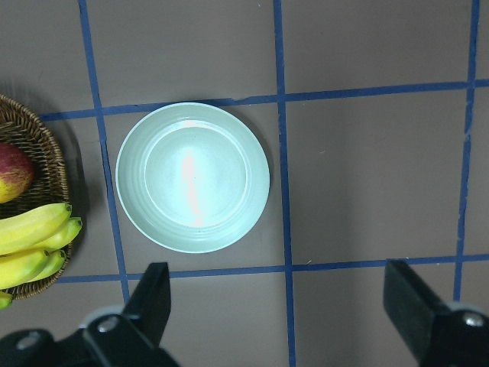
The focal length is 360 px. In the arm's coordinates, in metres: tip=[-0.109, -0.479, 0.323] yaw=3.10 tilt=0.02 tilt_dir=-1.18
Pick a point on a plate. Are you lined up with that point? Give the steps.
Plate: pixel (192, 175)
Spot straight below the gripper: (266, 167)
Gap right in the image ≈ -0.098 m
Gap up in the image ≈ -0.011 m
Image right, in the arm's axes = (cos(yaw), sin(yaw)) = (cos(3.10), sin(3.10)) = (-0.999, 0.042)
Image up, in the arm's axes = (-sin(yaw), cos(yaw)) = (-0.042, -0.999)
Move = gap right × image right + gap up × image up = -0.098 × (-0.999, 0.042) + (-0.011) × (-0.042, -0.999) = (0.098, 0.007) m
New position = tip + move = (-0.109, -0.479) + (0.098, 0.007) = (-0.011, -0.472) m
Length of the move = √(0.098² + 0.007²) = 0.098 m
Lined up (within 0.02 m)? 0.098 ≥ 0.02, so no
